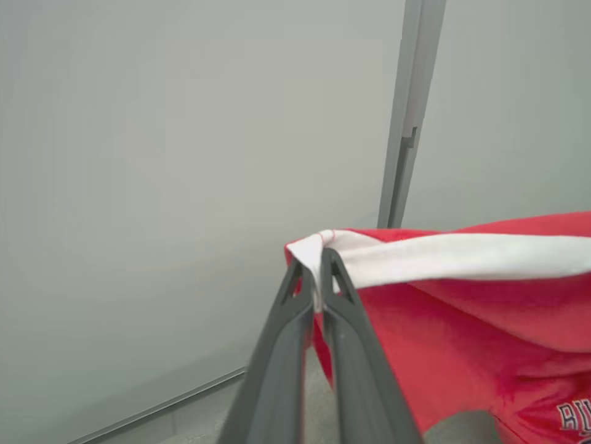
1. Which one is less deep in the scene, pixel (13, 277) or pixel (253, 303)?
Pixel (13, 277), I think.
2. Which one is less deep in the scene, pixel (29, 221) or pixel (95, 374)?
Pixel (29, 221), I think.
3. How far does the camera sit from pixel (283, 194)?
The camera is 428 mm from pixel (283, 194).
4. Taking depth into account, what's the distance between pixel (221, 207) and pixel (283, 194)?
Looks like 86 mm.
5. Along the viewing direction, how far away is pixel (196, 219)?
That's 393 mm.
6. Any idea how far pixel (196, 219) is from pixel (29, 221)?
About 160 mm.
